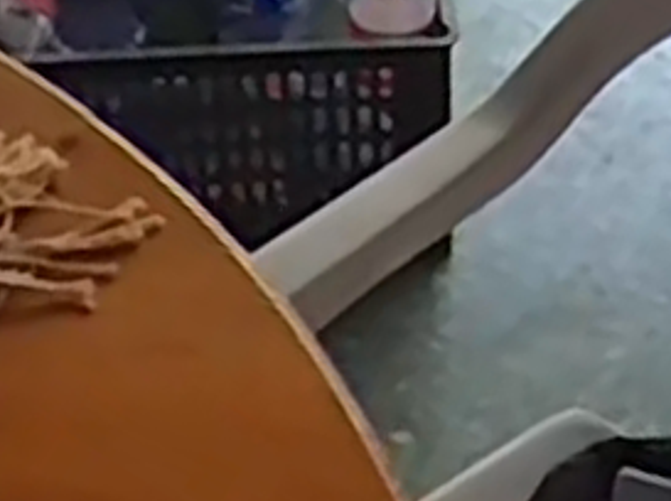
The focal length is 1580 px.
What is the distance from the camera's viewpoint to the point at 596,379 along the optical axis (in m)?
1.64

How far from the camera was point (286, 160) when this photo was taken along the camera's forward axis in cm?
169.2

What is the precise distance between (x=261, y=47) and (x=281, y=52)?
25 mm

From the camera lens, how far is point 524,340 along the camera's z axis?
166.9cm

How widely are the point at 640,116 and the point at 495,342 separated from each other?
0.43 m

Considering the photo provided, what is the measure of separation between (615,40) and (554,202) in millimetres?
945

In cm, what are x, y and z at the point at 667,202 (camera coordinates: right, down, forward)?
(38.9, -5.5, 183.5)

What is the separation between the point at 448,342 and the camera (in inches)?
65.61

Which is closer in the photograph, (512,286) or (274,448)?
(274,448)

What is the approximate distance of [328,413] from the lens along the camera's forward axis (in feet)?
1.81

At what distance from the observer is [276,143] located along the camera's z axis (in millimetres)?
1679

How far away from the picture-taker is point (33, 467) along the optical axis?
538mm

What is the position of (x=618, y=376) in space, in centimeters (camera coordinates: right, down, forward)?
(29.4, 13.2, 164.4)

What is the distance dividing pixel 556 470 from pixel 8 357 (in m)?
0.49

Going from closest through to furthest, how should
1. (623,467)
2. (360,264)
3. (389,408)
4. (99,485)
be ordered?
(99,485), (360,264), (623,467), (389,408)

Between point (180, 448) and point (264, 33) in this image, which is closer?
point (180, 448)

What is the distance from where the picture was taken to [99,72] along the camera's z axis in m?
1.62

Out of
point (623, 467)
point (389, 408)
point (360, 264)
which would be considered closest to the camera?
point (360, 264)

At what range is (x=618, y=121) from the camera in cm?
193.2

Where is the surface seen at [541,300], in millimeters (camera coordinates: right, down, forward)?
(224, 55, 1721)

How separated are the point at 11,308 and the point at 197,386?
0.275 ft

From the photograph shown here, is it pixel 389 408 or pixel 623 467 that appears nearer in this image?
pixel 623 467

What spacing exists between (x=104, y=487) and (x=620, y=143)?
1453mm
